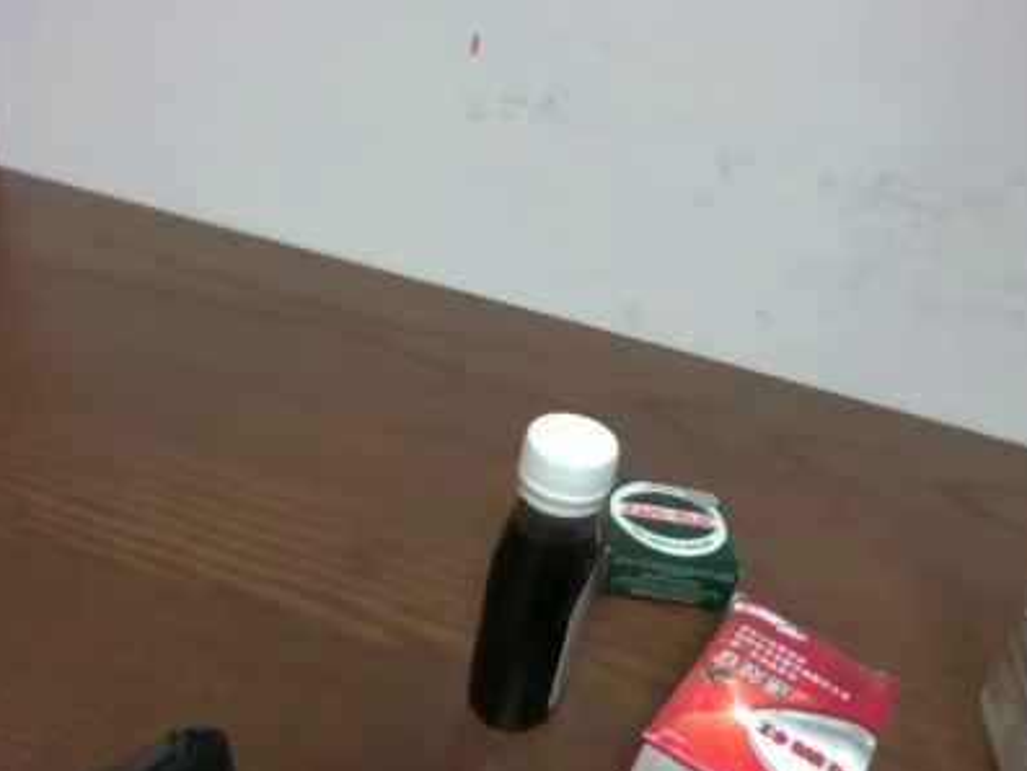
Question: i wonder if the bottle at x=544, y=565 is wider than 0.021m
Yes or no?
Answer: Yes.

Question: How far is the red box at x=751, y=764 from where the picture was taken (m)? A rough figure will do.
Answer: 0.27

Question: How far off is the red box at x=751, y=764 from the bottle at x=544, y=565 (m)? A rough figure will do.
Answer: 0.09

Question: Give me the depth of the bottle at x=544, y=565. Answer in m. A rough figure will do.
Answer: 0.26

